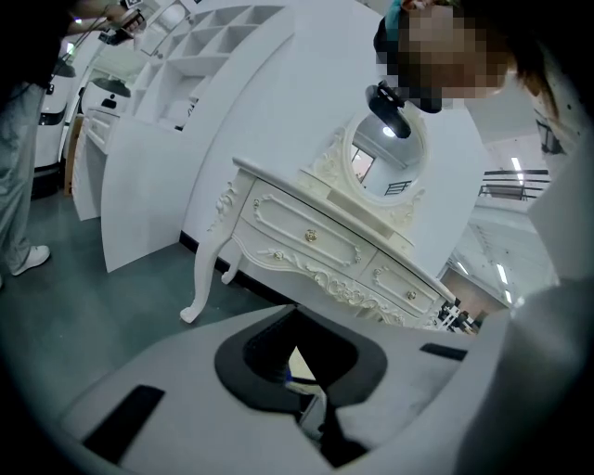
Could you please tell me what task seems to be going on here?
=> Unclear, perhaps approaching some furniture
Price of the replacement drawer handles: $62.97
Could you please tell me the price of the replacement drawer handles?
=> $62.97
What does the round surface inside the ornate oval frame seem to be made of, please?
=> Mirrored glass
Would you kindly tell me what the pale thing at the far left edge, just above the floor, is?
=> It is a white shoe on a person's foot.
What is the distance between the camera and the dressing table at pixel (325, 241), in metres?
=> 0.37 m
